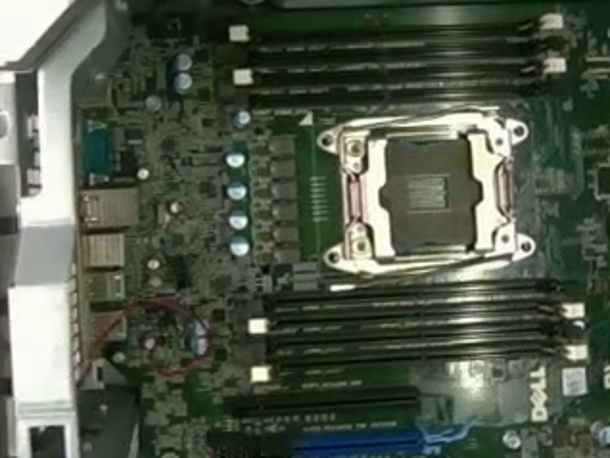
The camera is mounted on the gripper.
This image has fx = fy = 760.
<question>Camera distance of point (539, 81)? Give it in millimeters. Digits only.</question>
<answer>372</answer>
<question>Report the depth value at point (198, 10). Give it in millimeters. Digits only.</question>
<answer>338</answer>
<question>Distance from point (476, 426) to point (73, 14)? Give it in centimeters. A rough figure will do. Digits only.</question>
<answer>27</answer>
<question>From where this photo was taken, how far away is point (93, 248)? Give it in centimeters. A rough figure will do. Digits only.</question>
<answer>32</answer>
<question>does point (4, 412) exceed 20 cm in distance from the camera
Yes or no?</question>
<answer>Yes</answer>
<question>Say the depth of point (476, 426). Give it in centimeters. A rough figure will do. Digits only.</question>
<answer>38</answer>
